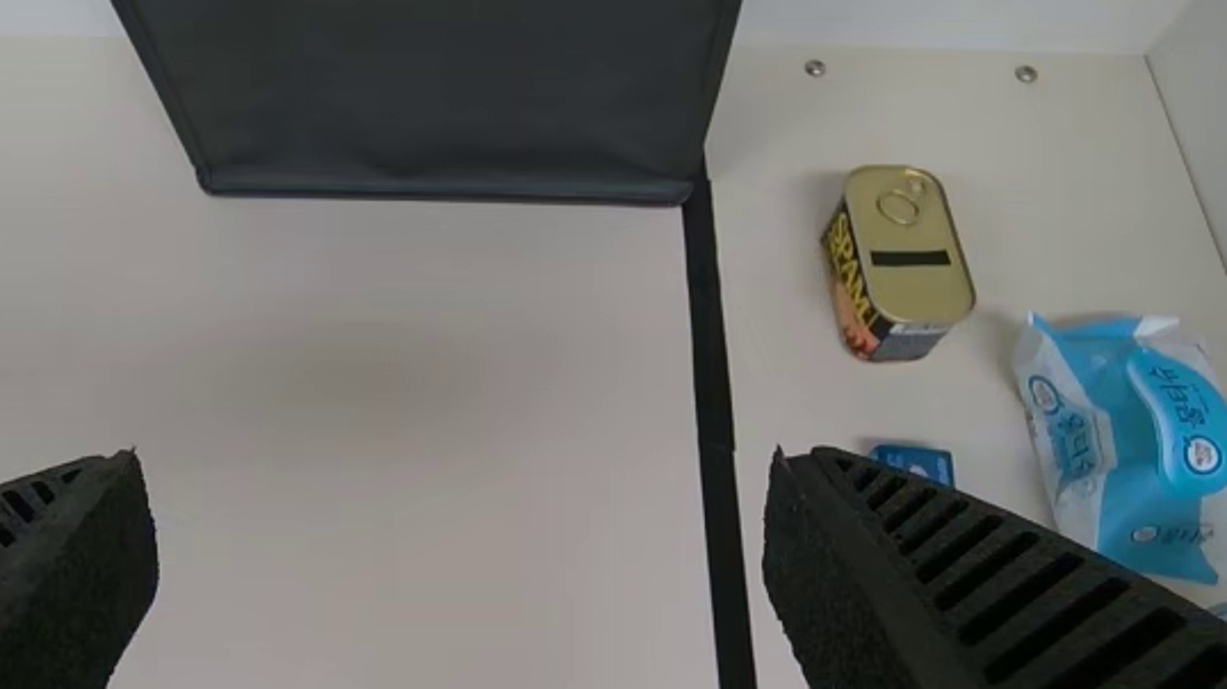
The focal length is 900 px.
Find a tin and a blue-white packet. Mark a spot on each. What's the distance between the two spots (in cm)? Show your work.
Tin: pixel (895, 254), depth ≈ 47.3 cm
Blue-white packet: pixel (1132, 425), depth ≈ 42.1 cm
Difference across the image ≈ 12.9 cm
Depth difference = 47.3 − 42.1 = 5.2 cm
Distance = √(difference across the image² + depth difference²) = √(12.9² + 5.2²) = 13.9 cm
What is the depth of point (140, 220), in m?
0.52
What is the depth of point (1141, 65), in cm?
59.3
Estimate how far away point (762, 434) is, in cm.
47.5
